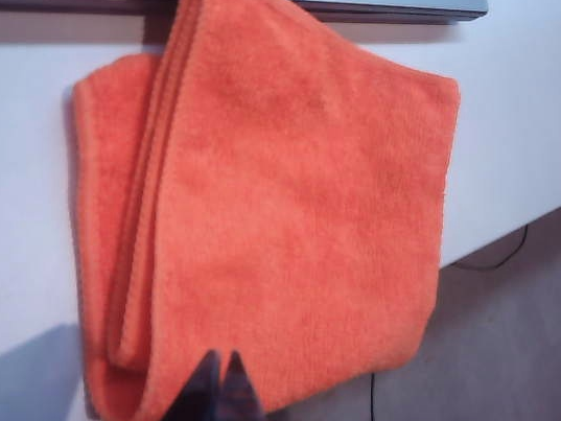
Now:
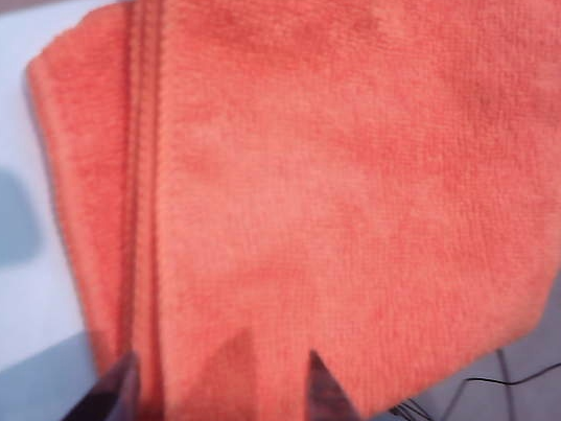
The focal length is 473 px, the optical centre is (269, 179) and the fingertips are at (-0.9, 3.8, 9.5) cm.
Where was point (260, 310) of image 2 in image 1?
[222, 299]
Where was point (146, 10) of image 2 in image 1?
[171, 63]
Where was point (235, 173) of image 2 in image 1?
[214, 193]
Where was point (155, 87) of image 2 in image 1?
[169, 118]
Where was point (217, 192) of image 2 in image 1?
[201, 204]
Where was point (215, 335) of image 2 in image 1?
[190, 310]
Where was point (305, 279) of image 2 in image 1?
[256, 282]
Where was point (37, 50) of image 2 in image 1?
[83, 75]
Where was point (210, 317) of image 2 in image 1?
[188, 295]
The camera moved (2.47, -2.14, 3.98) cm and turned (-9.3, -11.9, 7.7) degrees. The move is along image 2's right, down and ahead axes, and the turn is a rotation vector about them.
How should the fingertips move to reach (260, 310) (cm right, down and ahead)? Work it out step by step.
Same point in image 1: (222, 299)
Lens distortion: small
Corrected for the turn = (222, 299) rotated by (9.3, 11.9, -7.7) degrees = (332, 219)
Shift in y = 219 - 310 = -91 px
Pixels from centre = 219 - 179 = 40 px
Depth = (focal length * move down - pixels from centre * move ahead) / shift = (473 * (-2.14) - 40 * 3.98) / (-91) = (-1012.22 - 159.2) / (-91) = -1171.42 / (-91) = 12.9 cm
Right of the camera = (x - centre x) * depth / focal length = (260 - 269) * 12.9 / 473 = -0.2 cm
Down from the camera = (y - centre y) * depth / focal length = (310 - 179) * 12.9 / 473 = 3.6 cm
From the fingertips = (right, down, depth) - fingertips = (-0.2, 3.6, 12.9) - (-0.9, 3.8, 9.5) = (0.7, -0.2, 3.4) cm
Would closing now pinch that exact spot? no
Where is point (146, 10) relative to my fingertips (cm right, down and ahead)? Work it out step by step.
Same point in image 1: (171, 63)
Lens distortion: small
Corrected for the turn = (171, 63) rotated by (9.3, 11.9, -7.7) degrees = (248, -10)
Shift in x = 248 - 146 = 102 px
Pixels from centre = 248 - 269 = -21 px
Depth = (focal length * move right - pixels from centre * move ahead) / shift = (473 * 2.47 - (-21) * 3.98) / 102 = (1168.31 - (-83.58)) / 102 = 1251.89 / 102 = 12.3 cm
Right of the camera = (x - centre x) * depth / focal length = (146 - 269) * 12.3 / 473 = -3.2 cm
Down from the camera = (y - centre y) * depth / focal length = (10 - 179) * 12.3 / 473 = -4.4 cm
From the fingertips = (right, down, depth) - fingertips = (-3.2, -4.4, 12.3) - (-0.9, 3.8, 9.5) = (-2.3, -8.2, 2.8) cm
Would closing now pinch that exact spot? no
